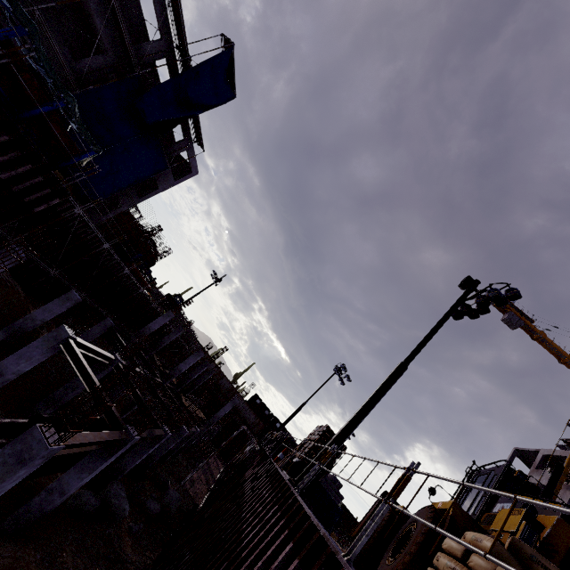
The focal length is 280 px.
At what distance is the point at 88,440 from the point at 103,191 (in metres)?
22.1

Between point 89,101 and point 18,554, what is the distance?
2267 centimetres

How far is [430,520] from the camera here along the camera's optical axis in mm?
5266

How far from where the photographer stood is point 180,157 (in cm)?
3234

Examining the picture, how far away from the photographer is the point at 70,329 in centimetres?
1174

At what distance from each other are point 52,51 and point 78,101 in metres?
2.59

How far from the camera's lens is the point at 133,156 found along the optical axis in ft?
75.9

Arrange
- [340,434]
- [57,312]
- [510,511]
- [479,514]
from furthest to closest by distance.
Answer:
[57,312] → [340,434] → [479,514] → [510,511]

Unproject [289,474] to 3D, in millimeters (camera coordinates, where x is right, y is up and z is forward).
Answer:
(161, -7621, 11477)

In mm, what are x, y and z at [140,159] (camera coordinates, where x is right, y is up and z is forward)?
(-12076, 10441, 23781)

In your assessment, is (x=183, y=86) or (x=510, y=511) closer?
(x=510, y=511)

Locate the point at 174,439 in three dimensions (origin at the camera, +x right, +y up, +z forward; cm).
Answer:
(-737, -1027, 1894)

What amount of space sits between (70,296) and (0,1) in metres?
13.7

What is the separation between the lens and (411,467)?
379 centimetres

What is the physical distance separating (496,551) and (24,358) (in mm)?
14684

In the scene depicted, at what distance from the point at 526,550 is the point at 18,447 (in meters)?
8.45

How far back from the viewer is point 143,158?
2394 cm

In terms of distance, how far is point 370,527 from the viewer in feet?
11.3

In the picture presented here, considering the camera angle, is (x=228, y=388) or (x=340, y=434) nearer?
(x=340, y=434)

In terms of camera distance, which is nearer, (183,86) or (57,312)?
(57,312)

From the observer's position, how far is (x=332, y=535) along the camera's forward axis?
48.1 feet

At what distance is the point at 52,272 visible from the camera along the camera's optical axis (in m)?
20.0

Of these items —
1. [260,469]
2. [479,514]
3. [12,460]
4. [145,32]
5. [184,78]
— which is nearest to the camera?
[12,460]
